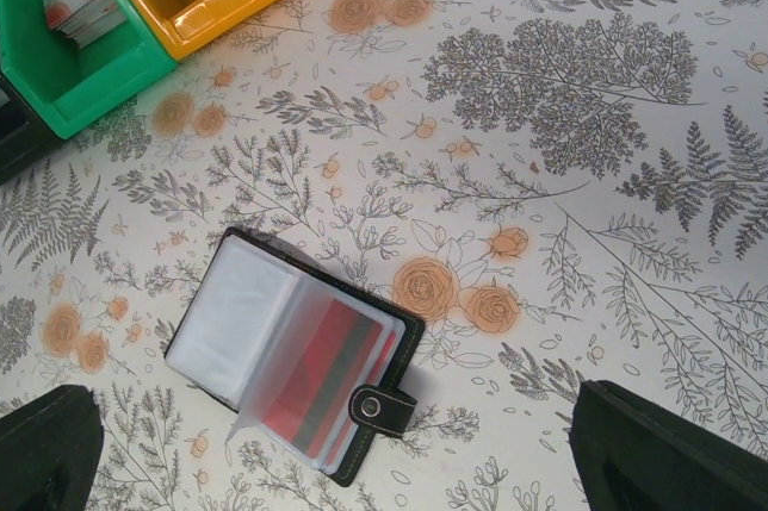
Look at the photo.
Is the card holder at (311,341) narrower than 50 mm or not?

no

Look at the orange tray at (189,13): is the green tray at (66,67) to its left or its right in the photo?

left

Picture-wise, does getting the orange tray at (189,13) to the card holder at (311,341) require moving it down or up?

down

